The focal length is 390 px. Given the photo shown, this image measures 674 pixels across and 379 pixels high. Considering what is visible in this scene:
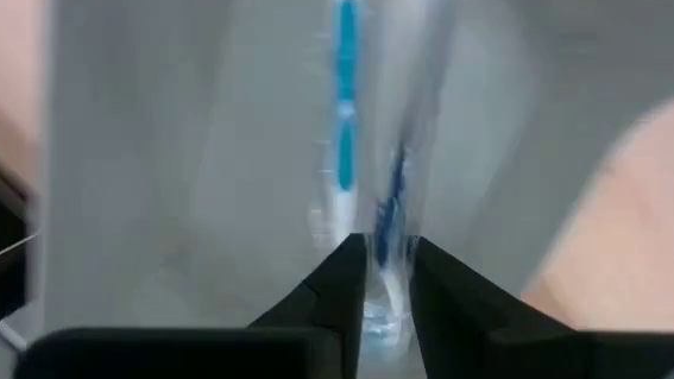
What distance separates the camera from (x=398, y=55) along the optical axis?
0.149 meters

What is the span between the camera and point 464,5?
0.459 ft

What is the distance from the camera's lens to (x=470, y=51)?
0.477 feet

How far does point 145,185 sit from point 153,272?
0.182 feet

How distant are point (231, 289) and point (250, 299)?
11 millimetres

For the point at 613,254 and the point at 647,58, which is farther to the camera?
the point at 613,254

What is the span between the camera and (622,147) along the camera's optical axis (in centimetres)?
15.0

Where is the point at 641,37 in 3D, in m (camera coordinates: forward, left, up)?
(0.135, -0.111, 0.056)

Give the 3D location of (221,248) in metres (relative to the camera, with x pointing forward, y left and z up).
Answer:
(0.195, 0.057, -0.030)

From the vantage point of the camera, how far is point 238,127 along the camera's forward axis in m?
0.170

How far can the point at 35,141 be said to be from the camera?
0.618ft

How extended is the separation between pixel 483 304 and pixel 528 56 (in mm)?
115

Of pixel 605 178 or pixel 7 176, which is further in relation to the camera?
pixel 7 176

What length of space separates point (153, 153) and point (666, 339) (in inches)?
7.12

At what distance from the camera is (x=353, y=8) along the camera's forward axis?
0.145 metres

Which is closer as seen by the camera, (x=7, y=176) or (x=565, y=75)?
(x=565, y=75)

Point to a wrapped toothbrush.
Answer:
[388,207]

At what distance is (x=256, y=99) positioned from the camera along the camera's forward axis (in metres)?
0.165
